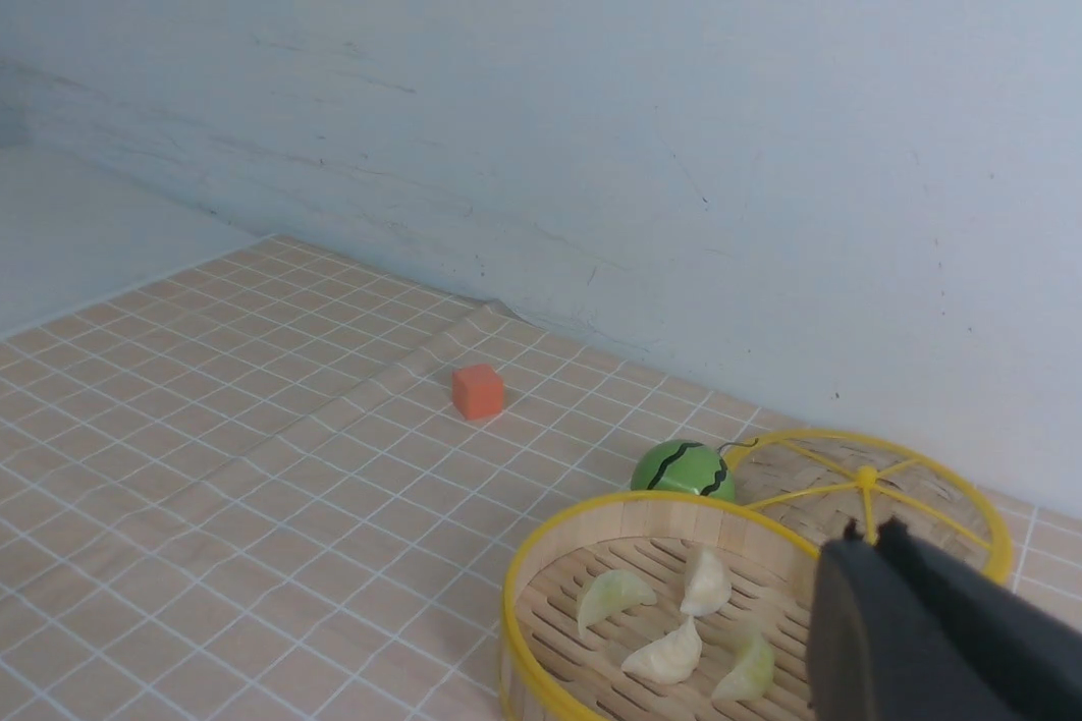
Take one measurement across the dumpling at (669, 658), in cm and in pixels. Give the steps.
Actual size: about 4.4 cm
Endpoints: (640, 677), (700, 639)
Apparent size = sqrt((700 - 640)^2 + (677 - 639)^2) = 71 px
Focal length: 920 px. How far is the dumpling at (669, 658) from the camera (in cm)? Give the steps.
Depth = focal length * actual size / apparent size = 920 * 4.4 / 71 = 57.0 cm
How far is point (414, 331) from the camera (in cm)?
101.2
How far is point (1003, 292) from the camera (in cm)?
72.3
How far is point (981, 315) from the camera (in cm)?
73.9
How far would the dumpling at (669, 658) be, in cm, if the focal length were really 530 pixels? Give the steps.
Depth = focal length * actual size / apparent size = 530 * 4.4 / 71 = 32.8 cm
